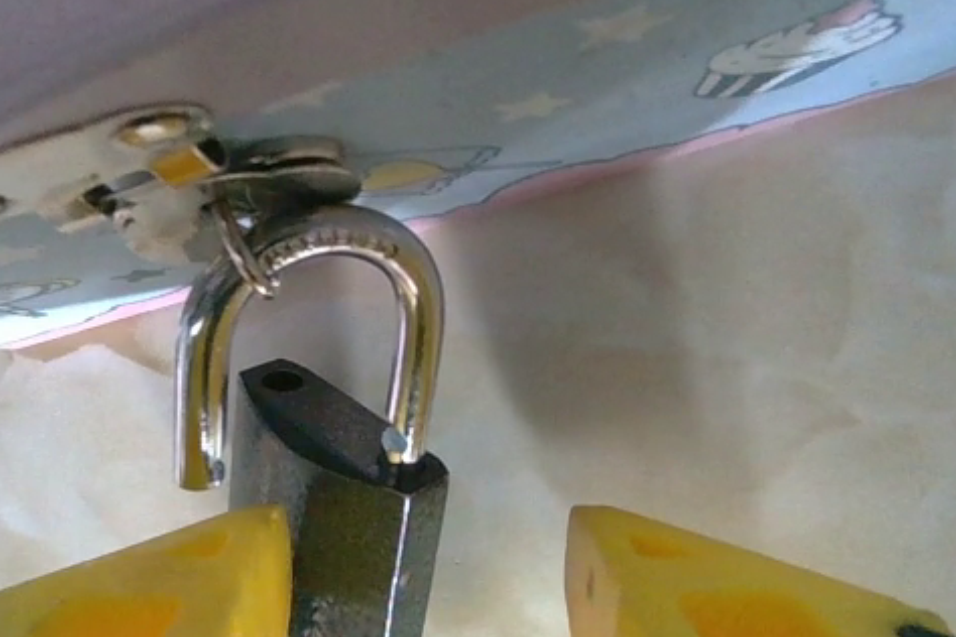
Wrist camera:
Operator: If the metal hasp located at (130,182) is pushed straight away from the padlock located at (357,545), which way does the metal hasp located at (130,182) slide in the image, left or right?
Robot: left
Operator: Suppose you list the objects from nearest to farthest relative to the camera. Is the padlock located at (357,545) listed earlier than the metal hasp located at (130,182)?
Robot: no
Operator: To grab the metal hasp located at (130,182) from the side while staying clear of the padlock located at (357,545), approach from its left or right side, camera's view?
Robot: left
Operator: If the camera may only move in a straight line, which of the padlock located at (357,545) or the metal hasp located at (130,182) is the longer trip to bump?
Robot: the padlock
